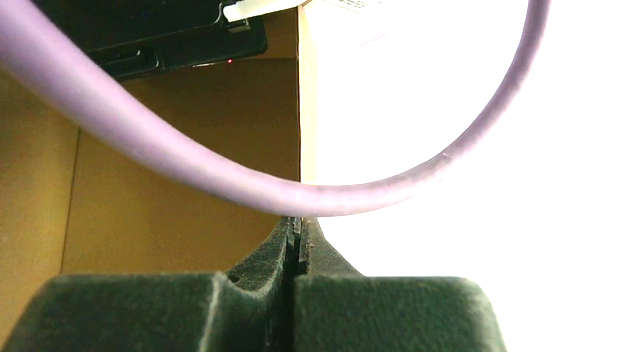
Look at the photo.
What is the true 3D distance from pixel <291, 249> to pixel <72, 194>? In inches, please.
6.5
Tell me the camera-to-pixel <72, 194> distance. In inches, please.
7.4
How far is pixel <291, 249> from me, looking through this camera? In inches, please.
3.9
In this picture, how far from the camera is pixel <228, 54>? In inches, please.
6.0
